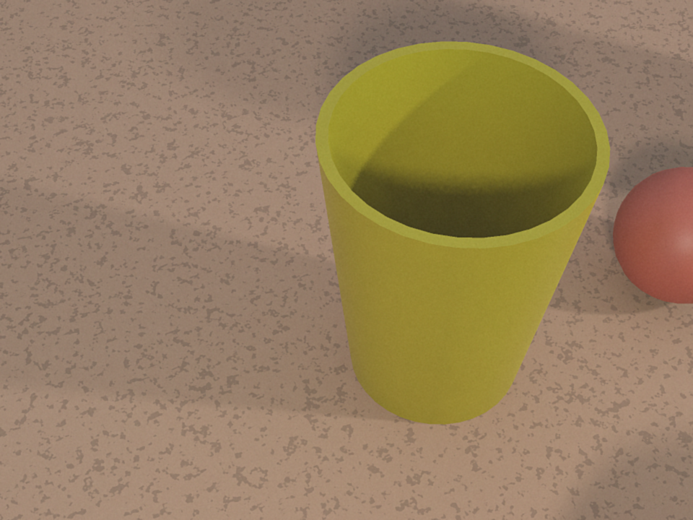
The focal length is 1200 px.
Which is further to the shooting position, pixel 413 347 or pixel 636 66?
pixel 636 66

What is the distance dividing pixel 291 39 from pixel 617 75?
0.119m

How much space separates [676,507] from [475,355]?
71 millimetres

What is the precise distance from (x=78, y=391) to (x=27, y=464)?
0.026 metres

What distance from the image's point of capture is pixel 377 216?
0.266 m

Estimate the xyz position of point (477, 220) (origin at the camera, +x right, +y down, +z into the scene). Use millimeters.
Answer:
(37, -11, 339)

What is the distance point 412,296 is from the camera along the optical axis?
0.281 metres

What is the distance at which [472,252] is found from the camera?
262mm

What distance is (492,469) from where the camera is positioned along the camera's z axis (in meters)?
0.326

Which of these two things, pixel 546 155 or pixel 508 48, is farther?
pixel 508 48

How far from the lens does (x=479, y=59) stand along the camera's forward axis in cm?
30.5

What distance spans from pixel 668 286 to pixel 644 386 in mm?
30

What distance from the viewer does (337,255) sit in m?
0.299

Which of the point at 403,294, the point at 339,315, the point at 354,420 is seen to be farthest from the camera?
the point at 339,315

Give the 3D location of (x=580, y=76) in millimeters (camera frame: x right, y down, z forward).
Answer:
(84, -66, 430)

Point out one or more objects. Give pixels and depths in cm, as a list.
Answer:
- cup (457, 178): 33.1 cm

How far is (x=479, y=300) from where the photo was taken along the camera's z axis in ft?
0.916

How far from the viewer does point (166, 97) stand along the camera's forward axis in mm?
418
